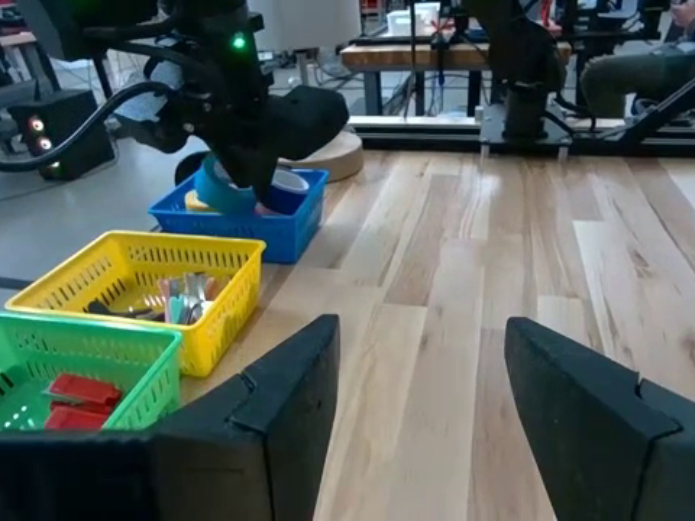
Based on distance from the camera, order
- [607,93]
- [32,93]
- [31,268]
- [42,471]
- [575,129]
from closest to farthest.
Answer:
[42,471] < [575,129] < [607,93] < [31,268] < [32,93]

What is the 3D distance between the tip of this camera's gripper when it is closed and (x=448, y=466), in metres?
0.18

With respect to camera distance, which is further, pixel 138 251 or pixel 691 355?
pixel 138 251

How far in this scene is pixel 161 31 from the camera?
310 mm

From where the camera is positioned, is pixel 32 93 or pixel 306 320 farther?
pixel 32 93

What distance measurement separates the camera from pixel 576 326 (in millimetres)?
349

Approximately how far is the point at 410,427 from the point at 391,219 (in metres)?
0.29

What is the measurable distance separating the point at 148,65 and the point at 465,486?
1.113 ft

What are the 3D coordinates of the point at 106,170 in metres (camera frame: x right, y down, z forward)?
(-1.559, -0.587, 3.162)

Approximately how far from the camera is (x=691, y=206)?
49.2 centimetres

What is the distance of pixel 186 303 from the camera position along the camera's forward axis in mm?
367

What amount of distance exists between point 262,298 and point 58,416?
0.17 metres

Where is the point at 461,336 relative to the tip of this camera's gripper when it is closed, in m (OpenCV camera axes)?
(0.069, 0.038, 0.245)

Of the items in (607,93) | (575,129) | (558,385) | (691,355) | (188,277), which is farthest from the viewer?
(607,93)

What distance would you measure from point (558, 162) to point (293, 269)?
1.332 feet

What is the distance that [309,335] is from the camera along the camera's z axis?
0.309 ft

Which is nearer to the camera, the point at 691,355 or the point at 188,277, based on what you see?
the point at 691,355

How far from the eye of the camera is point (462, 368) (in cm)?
32.5

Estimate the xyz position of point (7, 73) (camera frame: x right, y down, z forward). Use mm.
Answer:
(-2167, -1201, 3161)

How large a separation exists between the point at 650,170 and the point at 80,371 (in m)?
0.66

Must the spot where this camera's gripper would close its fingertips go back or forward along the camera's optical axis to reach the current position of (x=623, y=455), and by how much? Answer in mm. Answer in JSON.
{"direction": "back", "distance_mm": 48}

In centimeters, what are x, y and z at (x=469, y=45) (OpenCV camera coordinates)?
(40.1, -70.3, 150.8)

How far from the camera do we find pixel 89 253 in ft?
1.32

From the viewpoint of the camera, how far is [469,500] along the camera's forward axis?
243mm

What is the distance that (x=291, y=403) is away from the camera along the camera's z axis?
69mm

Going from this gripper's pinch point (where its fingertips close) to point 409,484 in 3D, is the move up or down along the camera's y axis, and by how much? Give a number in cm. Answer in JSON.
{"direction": "down", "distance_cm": 10.4}

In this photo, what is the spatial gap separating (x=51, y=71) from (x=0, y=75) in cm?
29.5
